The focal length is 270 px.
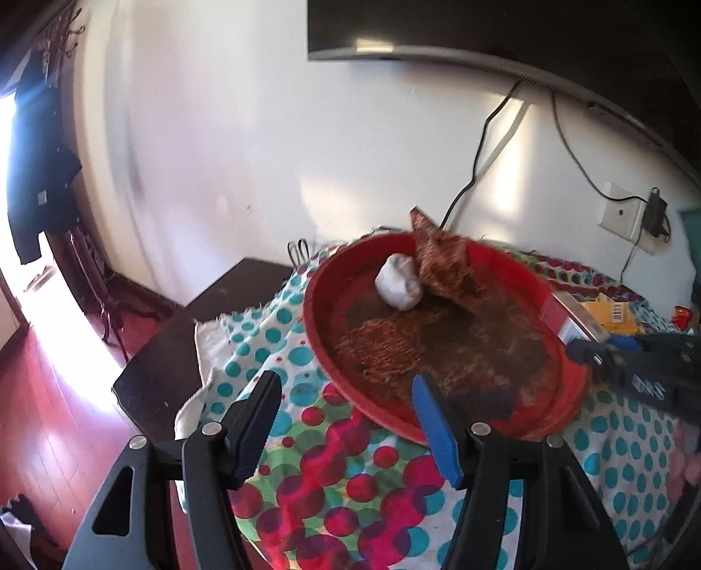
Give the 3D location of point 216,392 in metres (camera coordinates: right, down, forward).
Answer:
(-0.184, 0.128, 0.338)

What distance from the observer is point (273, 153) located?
1.602ft

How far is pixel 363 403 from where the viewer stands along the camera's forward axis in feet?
0.561

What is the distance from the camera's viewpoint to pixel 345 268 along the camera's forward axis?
13.30 inches

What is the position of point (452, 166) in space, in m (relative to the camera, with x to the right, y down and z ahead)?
(0.176, -0.224, 0.379)

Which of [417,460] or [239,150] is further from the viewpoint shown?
[239,150]

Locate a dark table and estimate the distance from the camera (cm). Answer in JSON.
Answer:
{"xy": [188, 324], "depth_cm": 48.7}

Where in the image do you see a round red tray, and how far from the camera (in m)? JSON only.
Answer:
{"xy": [565, 396], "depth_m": 0.184}

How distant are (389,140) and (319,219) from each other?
223mm

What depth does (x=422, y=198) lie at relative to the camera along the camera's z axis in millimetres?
435

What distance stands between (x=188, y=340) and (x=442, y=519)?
19.60 inches

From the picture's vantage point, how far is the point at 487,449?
62 mm

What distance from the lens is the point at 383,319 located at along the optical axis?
29.1cm

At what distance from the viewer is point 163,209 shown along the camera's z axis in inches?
29.48

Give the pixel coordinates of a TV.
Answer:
(481, 30)

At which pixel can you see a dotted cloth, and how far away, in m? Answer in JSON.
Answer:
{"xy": [341, 482], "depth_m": 0.160}

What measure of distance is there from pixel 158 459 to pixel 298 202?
0.551 m

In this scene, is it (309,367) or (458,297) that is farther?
(458,297)

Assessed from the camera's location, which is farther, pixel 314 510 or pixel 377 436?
pixel 377 436

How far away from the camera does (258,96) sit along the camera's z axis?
16.30 inches

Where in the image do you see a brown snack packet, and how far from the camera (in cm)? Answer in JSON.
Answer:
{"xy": [442, 259], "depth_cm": 24.7}

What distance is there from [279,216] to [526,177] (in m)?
0.514
